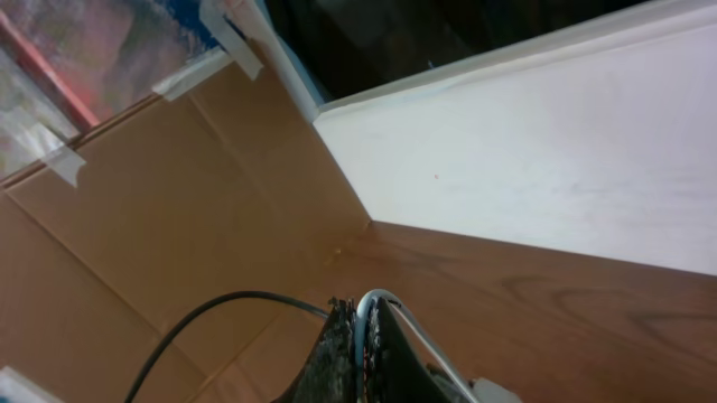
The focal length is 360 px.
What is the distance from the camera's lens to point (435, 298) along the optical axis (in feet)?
2.407

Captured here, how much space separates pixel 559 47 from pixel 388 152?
44.5 cm

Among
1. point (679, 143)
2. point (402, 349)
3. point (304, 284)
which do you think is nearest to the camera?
point (402, 349)

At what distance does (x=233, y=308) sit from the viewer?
916mm

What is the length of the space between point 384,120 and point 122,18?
591 mm

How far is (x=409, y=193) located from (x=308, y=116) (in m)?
0.357

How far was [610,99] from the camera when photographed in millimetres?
454

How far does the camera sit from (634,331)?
488mm

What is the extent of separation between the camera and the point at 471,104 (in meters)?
0.606

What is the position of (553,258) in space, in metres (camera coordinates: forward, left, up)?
(0.658, -0.362, -0.106)

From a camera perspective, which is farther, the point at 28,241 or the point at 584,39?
the point at 28,241

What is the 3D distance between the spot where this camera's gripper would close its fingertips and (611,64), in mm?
495

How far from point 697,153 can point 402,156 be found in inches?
19.65

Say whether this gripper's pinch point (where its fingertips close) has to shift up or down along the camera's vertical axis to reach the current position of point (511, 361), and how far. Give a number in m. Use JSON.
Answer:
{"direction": "down", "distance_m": 0.210}

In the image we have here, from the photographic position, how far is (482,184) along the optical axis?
2.302 feet

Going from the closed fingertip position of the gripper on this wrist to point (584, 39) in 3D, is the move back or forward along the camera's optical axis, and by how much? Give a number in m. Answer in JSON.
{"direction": "forward", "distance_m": 0.339}

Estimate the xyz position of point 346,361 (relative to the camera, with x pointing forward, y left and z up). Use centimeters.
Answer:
(7.3, 0.2, -3.3)

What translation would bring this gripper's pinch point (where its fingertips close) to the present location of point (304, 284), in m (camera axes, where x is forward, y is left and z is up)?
(0.925, 0.143, -0.203)

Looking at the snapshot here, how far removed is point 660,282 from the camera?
1.711 feet

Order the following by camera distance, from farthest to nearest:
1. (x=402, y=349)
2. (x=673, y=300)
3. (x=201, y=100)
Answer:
(x=201, y=100) > (x=673, y=300) > (x=402, y=349)

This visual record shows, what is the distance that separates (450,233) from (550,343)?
370 mm

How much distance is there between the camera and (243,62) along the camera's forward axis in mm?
910

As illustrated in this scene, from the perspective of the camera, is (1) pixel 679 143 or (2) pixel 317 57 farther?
(2) pixel 317 57

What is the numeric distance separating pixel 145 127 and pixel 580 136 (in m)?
0.833

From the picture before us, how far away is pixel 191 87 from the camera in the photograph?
0.844 metres

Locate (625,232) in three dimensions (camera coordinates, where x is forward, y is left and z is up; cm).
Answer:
(55.0, -41.3, -4.9)

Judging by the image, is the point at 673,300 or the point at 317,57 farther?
the point at 317,57
